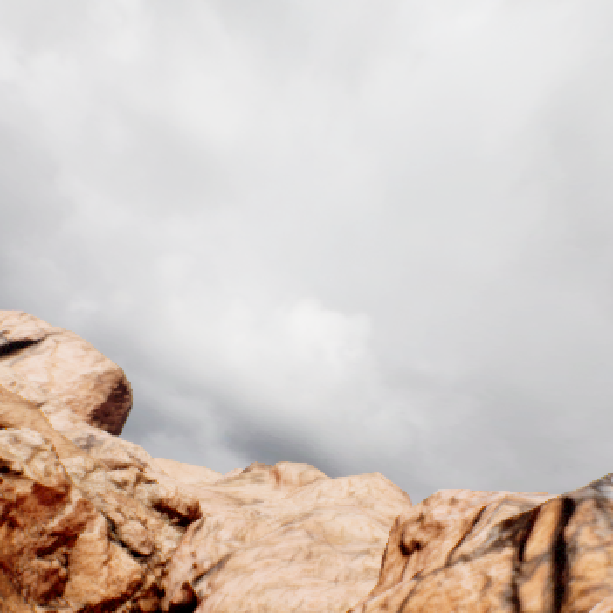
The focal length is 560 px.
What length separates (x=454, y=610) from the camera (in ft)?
43.2

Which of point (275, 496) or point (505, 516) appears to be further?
point (275, 496)

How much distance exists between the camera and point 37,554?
79.2 feet

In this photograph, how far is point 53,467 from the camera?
25728 mm

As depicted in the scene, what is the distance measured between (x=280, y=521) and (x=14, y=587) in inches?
487

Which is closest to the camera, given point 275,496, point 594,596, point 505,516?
point 594,596

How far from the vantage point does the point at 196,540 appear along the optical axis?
28963 millimetres

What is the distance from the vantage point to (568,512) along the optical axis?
12464 millimetres

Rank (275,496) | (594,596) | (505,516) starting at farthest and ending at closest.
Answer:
1. (275,496)
2. (505,516)
3. (594,596)

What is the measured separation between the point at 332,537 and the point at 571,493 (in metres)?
14.0

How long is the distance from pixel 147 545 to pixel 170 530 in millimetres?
2330

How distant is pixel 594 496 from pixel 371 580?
11810mm

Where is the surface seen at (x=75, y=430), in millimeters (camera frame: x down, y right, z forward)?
(17368, -30941, 73475)

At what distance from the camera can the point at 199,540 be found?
28.8 m

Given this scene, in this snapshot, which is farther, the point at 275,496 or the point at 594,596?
the point at 275,496

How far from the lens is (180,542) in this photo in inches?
1194

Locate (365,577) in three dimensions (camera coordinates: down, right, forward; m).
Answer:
(11.22, 2.43, 21.34)

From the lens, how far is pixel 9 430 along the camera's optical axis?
1026 inches

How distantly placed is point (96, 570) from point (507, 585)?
2114cm

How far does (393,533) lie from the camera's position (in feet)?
71.7

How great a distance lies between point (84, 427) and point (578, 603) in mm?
77454

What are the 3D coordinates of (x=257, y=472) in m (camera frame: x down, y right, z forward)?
(17.97, -5.14, 56.76)
